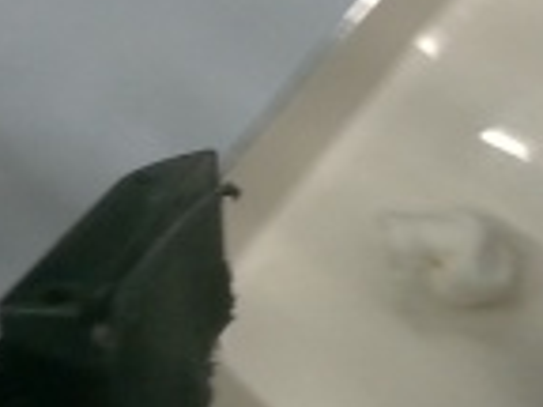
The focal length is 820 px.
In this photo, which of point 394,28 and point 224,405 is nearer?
point 224,405

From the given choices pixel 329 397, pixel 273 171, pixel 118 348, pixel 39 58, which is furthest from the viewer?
pixel 39 58

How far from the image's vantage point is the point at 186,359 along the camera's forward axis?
87 millimetres

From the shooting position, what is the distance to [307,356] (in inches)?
7.31

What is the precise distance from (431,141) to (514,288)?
0.05 m

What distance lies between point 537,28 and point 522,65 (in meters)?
0.01

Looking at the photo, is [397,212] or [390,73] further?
[390,73]

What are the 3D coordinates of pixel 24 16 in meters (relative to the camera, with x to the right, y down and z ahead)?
(-0.087, -0.068, 0.311)

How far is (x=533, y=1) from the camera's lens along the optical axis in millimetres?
202

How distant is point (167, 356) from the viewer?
0.267ft

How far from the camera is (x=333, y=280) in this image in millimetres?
191

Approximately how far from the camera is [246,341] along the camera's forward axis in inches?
7.70

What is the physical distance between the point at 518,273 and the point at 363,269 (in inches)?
1.43

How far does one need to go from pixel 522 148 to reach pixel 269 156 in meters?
0.06

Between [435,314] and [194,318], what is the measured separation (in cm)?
9.7

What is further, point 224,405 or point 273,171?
point 273,171

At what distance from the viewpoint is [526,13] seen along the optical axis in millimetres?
202

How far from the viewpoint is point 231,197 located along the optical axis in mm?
201

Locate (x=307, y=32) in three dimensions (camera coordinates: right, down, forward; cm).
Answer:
(1.1, -5.0, 23.9)

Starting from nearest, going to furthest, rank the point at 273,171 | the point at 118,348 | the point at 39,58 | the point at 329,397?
the point at 118,348 < the point at 329,397 < the point at 273,171 < the point at 39,58

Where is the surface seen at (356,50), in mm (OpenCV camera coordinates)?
(22, -39, 207)

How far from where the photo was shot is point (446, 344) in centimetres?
17.0

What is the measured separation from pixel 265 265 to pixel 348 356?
0.03 metres
